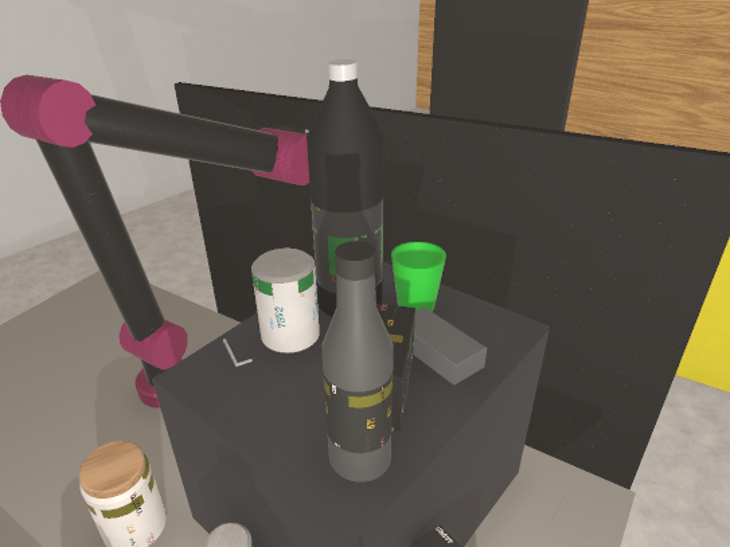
Which of the cup at pixel column 417, row 280 and the spot at pixel column 235, row 137 is at the front, depth-wise?
1) the cup at pixel column 417, row 280
2) the spot at pixel column 235, row 137
1
depth of the box at pixel column 447, row 347
1) 31.0 centimetres
2) 63.3 centimetres
2
Next: the spot at pixel column 34, row 331 or the can at pixel column 287, row 300, which is closer to the camera?
1) the can at pixel column 287, row 300
2) the spot at pixel column 34, row 331
1
Need to know if the spot at pixel column 697, row 501 is further from the camera than the spot at pixel column 172, row 355.
1) No
2) Yes
2
Between the can at pixel column 287, row 300 and the spot at pixel column 697, row 501, what's the distance?
1) 145.2 centimetres
2) 47.0 centimetres
3) 99.7 centimetres
4) 68.4 centimetres
1
Tell me if the spot at pixel column 106, row 536 is nearer to the camera than 100 centimetres.
1) No
2) Yes
2
Work out how far the spot at pixel column 43, row 362 is from the camera's viewpoint.
1) 50.0 centimetres
2) 105.4 centimetres
3) 23.7 centimetres
4) 11.3 centimetres
2
